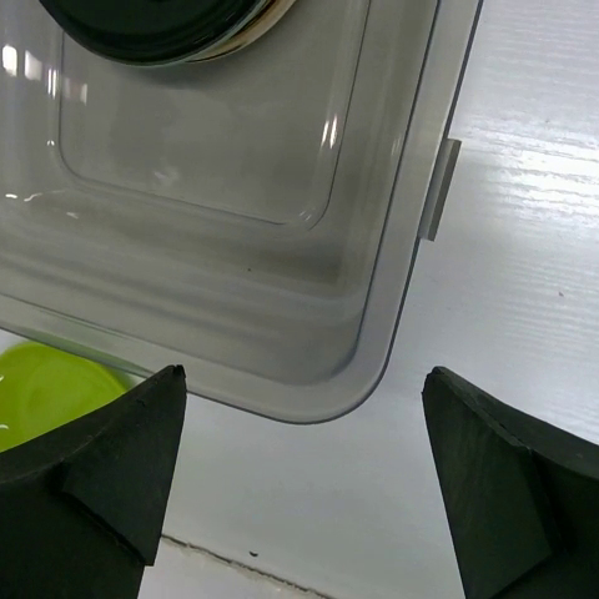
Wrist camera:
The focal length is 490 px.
Relative to the end effector, the lime green plate at (x=36, y=387) falls on the left.
Compared with the jaws, the black plate at (x=139, y=31) is off to the left.
